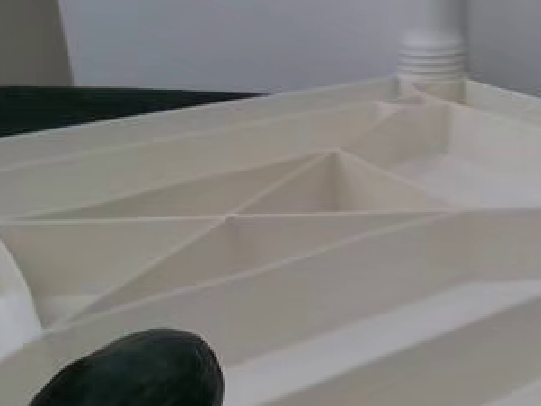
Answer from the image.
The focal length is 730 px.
When the spot at pixel (x=423, y=123) and the spot at pixel (x=283, y=272) are compared by camera distance, the farther is the spot at pixel (x=423, y=123).
Looking through the camera, the spot at pixel (x=362, y=78) is about five hundred twenty millimetres away.
The spot at pixel (x=417, y=220) sits two hundred sixty-two millimetres from the camera.
From the viewpoint of this photo, the spot at pixel (x=171, y=255) is two hundred fifty-six millimetres away.
Measured from the camera, the spot at pixel (x=353, y=142) is four hundred forty millimetres away.
The estimated distance from the spot at pixel (x=417, y=220) to the spot at pixel (x=362, y=78) is two hundred seventy-five millimetres.
